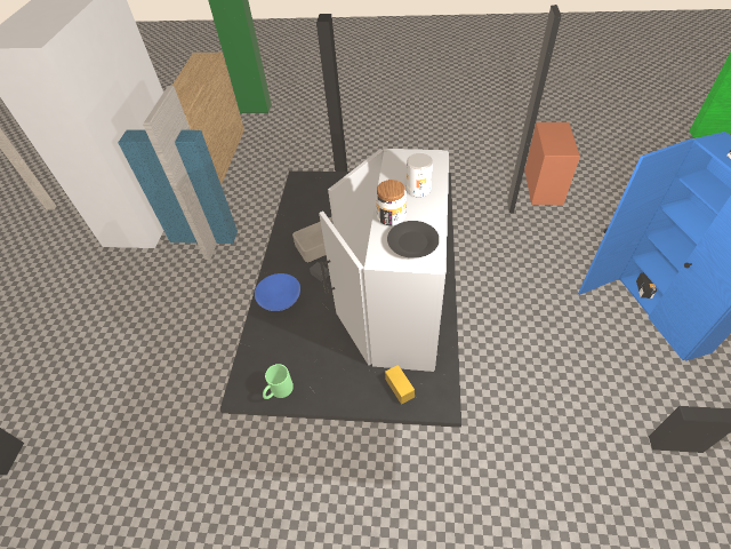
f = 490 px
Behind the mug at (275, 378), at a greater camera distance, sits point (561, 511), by 0.44 m.
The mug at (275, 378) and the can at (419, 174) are 0.83 m apart.
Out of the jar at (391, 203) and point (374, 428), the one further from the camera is point (374, 428).
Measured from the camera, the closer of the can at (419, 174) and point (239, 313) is the can at (419, 174).
